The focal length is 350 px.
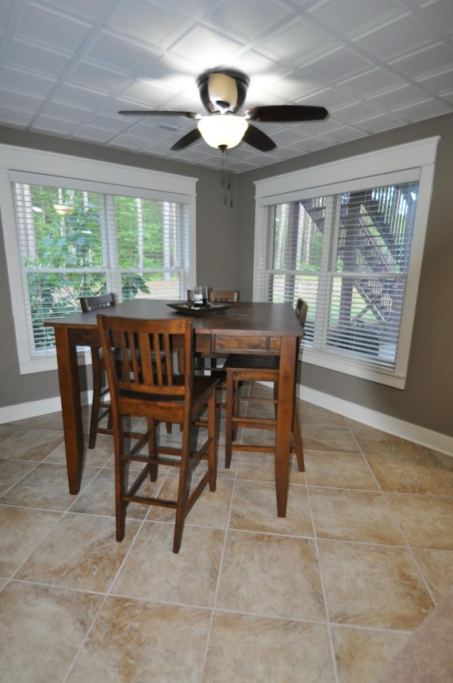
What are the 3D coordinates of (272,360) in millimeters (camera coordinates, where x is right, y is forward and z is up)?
(303, 2288, -129)

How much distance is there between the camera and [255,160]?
3.48 metres

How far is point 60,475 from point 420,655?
2.04 m

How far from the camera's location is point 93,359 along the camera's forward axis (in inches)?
92.3

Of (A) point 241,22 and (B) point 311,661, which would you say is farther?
(A) point 241,22

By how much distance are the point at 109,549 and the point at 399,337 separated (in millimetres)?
2474

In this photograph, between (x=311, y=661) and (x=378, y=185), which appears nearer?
(x=311, y=661)

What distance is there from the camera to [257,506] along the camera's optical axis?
6.41 feet

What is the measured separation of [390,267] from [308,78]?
5.00 feet

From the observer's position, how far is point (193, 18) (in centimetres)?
149

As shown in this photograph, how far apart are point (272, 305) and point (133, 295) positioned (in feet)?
5.33

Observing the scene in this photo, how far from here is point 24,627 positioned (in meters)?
1.28

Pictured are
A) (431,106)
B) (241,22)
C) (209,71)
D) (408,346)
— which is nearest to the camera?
(241,22)

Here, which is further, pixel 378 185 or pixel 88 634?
pixel 378 185

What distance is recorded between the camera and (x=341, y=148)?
9.92 feet

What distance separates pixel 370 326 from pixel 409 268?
0.59m

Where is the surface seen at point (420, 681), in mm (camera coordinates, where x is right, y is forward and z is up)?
(634, 1123, -1111)

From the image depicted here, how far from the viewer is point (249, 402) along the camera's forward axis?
340cm

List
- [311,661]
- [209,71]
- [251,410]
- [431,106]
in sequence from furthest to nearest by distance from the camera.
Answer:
[251,410], [431,106], [209,71], [311,661]

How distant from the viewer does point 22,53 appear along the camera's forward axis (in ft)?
5.77

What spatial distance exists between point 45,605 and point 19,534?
1.58 feet

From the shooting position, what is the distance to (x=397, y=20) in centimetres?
149

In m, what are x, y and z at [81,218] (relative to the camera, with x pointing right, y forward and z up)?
(-1.33, 3.18, 1.12)
